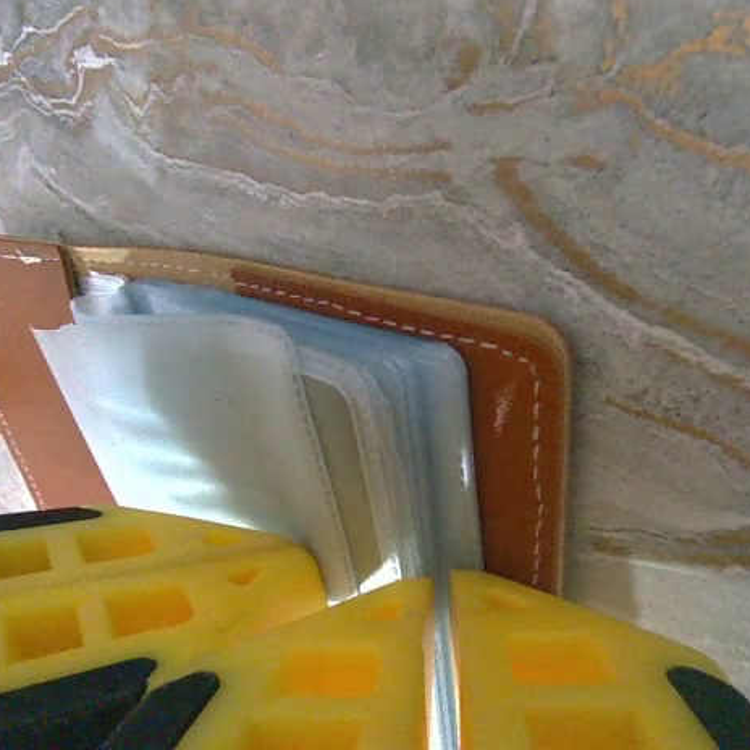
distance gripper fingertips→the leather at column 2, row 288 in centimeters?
13.0 cm

